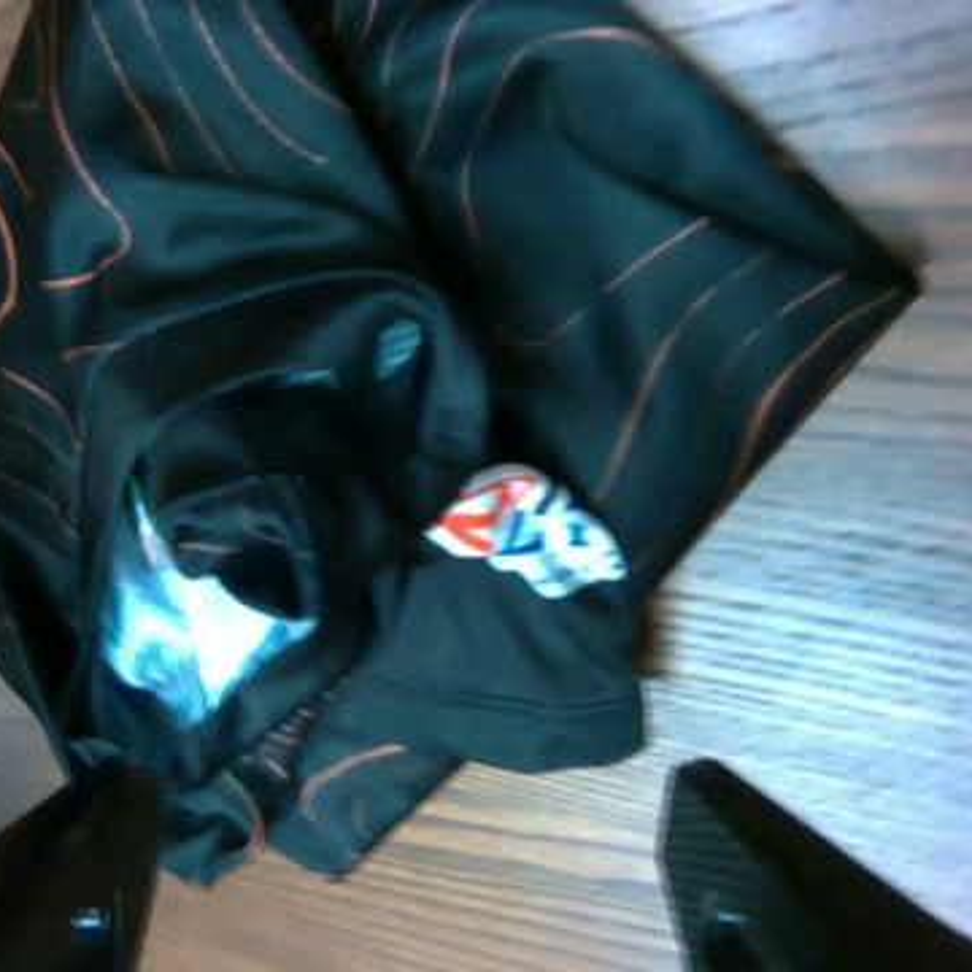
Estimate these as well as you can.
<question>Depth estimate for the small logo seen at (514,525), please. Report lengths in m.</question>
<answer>0.16 meters</answer>
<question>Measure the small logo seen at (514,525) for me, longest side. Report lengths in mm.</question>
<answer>34 millimeters</answer>
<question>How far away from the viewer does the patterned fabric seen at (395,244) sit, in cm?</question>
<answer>15 centimeters</answer>
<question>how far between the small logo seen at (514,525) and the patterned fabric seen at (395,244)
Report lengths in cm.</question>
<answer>6 centimeters</answer>
